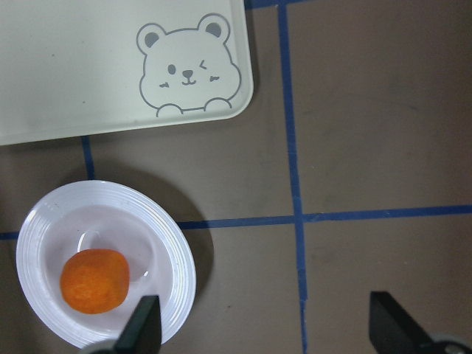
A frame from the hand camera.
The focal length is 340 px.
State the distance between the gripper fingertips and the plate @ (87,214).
~12.3 inches
